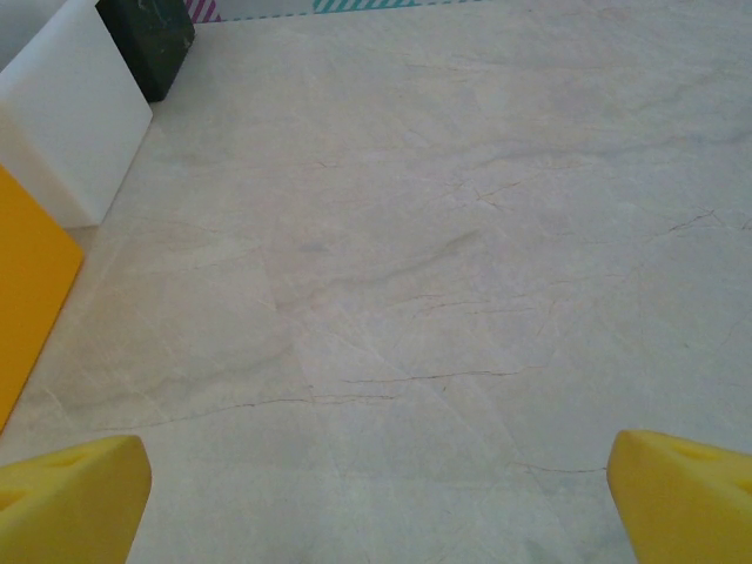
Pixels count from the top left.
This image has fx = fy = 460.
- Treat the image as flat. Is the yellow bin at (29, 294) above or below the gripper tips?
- above
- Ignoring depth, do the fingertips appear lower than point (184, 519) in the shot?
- no
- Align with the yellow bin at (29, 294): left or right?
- left
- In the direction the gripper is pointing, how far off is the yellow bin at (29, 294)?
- approximately 10.0 cm
